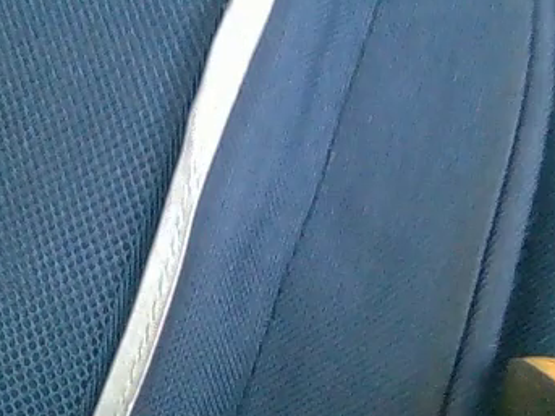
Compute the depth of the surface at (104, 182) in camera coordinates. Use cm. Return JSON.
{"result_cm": 11.4}

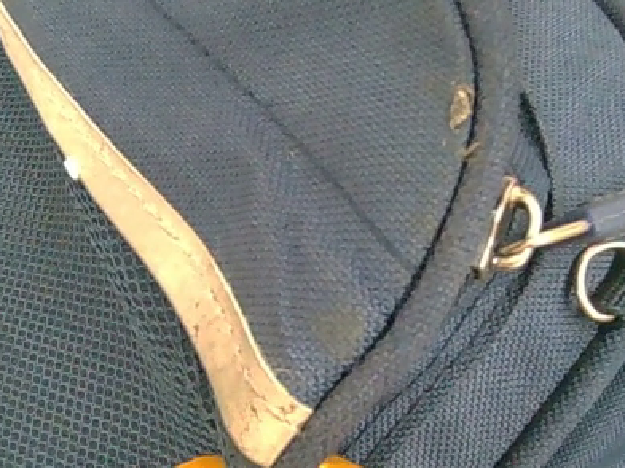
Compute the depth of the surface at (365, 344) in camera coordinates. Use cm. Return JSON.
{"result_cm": 8.0}

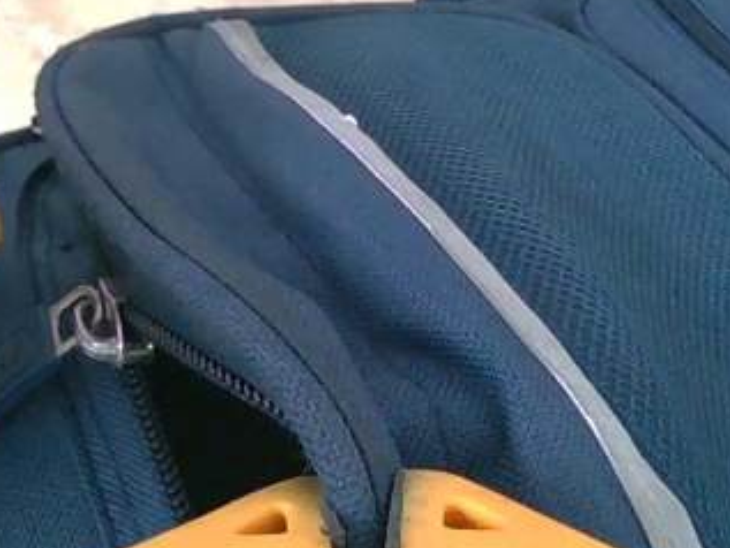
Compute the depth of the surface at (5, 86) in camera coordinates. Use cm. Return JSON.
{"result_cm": 43.7}

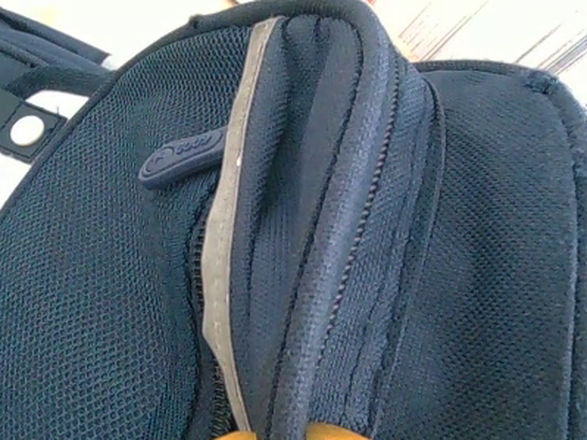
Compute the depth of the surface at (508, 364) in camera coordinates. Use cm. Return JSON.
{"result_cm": 10.7}

